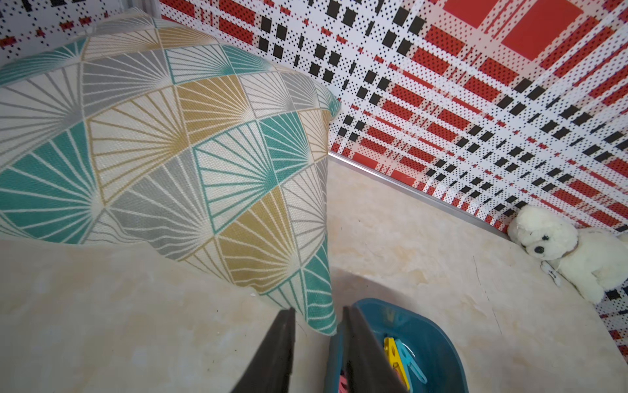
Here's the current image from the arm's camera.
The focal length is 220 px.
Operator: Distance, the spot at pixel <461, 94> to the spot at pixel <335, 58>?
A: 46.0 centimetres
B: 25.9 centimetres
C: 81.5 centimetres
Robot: B
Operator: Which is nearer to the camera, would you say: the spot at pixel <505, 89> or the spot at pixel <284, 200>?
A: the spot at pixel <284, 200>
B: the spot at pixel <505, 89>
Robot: A
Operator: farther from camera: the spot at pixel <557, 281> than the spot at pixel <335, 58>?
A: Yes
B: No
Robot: A
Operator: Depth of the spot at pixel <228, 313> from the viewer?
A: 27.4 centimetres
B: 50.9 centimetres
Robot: A
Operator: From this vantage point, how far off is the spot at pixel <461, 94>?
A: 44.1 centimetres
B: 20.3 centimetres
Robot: A
